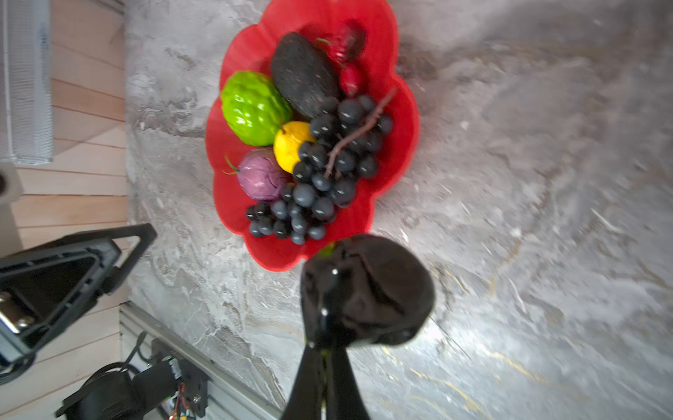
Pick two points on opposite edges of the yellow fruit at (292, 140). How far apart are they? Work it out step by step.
Actual size ≈ 4.6 cm
Edge pixels: (277, 161), (307, 122)
Apparent size = √((307 - 277)² + (161 - 122)²) = 49 px
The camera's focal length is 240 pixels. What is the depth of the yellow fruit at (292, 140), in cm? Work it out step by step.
Distance from the camera = focal length · actual size / apparent size = 240 · 4.6 / 49 = 22.5 cm
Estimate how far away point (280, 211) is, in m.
0.235
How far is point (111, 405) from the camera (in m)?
0.345
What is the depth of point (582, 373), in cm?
15.7
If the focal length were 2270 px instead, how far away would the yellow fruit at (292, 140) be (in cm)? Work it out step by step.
Distance from the camera = focal length · actual size / apparent size = 2270 · 4.6 / 49 = 213.1 cm
